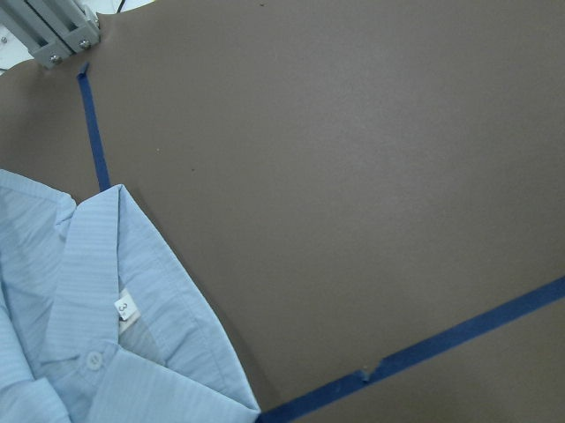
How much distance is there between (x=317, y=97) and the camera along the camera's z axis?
32.2cm

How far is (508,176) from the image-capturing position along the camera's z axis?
260mm

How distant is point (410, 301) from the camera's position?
0.242 meters

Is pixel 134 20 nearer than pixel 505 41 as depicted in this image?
No

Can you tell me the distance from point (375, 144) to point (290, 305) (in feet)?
0.421

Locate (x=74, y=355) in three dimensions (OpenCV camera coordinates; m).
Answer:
(-0.144, 0.100, 0.281)

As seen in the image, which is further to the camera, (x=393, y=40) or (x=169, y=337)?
(x=393, y=40)

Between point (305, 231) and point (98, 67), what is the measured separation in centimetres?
27.6

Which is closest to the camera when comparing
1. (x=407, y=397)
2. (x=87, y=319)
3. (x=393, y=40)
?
(x=407, y=397)

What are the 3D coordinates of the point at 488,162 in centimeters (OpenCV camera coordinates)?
(13.4, -3.1, 26.7)

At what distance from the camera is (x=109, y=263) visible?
0.304 m

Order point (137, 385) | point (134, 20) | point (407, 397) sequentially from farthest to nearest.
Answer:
point (134, 20)
point (137, 385)
point (407, 397)

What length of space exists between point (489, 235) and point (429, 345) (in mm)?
77

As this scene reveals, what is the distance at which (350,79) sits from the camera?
1.053ft

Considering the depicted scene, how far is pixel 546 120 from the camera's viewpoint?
0.269 meters

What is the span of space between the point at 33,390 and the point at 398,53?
361mm

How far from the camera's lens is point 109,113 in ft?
1.212

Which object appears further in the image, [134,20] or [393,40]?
[134,20]

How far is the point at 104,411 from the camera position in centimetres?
26.0

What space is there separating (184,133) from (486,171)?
231 mm

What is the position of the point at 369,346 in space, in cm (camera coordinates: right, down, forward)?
(5.0, 7.9, 23.7)

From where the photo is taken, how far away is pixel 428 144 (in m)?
0.283

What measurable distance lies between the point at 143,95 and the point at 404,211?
0.252 m
